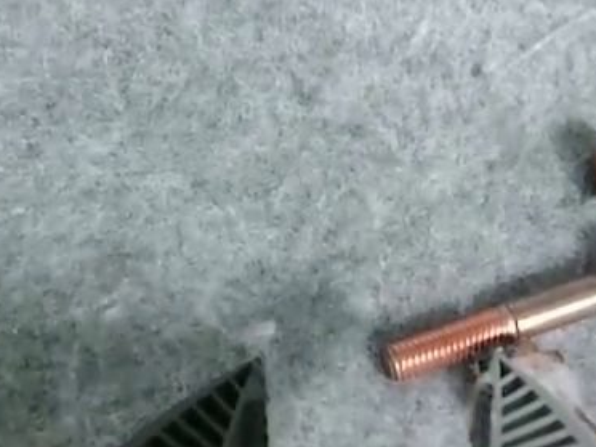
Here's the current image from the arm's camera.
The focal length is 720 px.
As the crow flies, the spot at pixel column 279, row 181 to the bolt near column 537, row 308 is 6.6 centimetres.
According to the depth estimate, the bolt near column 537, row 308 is 16.2 centimetres from the camera.
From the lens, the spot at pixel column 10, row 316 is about 15.4 centimetres away.
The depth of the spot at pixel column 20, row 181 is 16.6 centimetres.
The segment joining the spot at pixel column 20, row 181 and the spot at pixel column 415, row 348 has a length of 9.6 centimetres.
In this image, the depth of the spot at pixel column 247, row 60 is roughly 18.6 centimetres.
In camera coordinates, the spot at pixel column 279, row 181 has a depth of 17.3 centimetres.
